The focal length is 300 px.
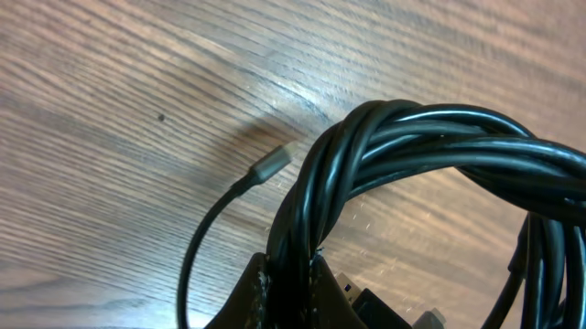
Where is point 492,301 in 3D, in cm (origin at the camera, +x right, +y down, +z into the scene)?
(16.6, 11.4, 24.6)

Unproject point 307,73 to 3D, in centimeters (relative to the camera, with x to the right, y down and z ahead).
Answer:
(0.8, -5.9, 19.0)

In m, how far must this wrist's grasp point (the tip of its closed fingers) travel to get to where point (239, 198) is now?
0.10

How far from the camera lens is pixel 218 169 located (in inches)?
7.36

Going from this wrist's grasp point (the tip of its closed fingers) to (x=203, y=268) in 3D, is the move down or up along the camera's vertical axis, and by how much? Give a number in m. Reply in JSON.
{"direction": "down", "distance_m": 0.034}

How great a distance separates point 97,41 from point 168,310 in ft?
0.55

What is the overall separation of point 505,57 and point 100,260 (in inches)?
12.25

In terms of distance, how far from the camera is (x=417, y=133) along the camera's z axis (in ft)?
0.29

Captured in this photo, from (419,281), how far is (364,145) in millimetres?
191

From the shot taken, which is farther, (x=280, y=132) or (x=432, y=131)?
(x=280, y=132)

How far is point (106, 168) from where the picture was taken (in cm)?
17.4

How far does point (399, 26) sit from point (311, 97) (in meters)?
0.08

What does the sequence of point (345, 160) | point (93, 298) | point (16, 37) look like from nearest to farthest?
point (345, 160) < point (16, 37) < point (93, 298)

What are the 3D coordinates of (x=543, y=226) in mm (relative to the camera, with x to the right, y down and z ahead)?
(75, 18, 89)

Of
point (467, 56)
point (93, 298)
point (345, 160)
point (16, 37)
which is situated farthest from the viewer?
point (467, 56)

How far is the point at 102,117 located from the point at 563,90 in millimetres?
332

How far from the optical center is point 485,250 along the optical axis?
9.38 inches

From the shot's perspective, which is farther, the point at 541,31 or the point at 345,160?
the point at 541,31

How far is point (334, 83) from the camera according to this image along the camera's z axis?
0.639 feet

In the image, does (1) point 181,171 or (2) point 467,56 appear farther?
(2) point 467,56

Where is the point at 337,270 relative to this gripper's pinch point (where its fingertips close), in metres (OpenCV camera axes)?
(0.032, 0.042, 0.118)

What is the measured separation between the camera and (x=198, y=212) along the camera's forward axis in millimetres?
188

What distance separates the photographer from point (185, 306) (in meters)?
0.19

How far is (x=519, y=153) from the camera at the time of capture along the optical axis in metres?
0.08

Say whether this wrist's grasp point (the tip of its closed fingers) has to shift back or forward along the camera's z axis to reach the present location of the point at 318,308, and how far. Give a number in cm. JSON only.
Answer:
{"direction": "back", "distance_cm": 3.3}

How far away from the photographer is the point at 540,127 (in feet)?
0.77

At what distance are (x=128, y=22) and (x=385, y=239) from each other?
0.708 feet
